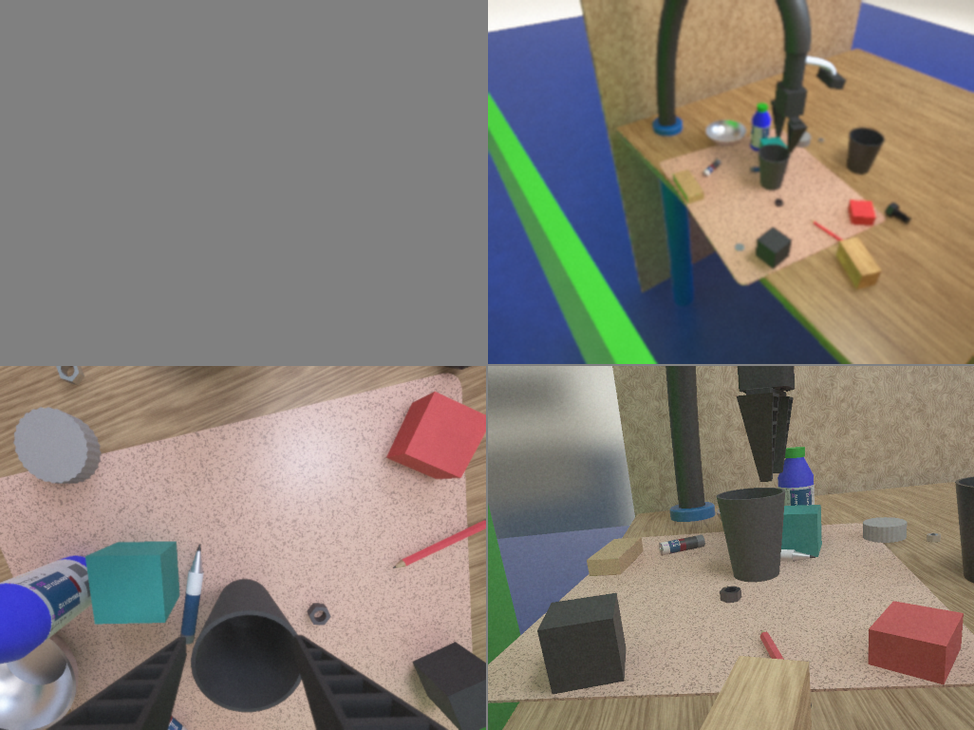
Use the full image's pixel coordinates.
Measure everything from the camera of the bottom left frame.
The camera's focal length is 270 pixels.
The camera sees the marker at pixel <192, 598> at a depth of 0.252 m.
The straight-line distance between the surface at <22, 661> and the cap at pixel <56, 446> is 0.221 m.
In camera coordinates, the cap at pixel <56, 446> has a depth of 0.214 m.
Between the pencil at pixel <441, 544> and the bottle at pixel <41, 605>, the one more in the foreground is the bottle.
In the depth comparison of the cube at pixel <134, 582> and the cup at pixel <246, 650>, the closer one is the cube.
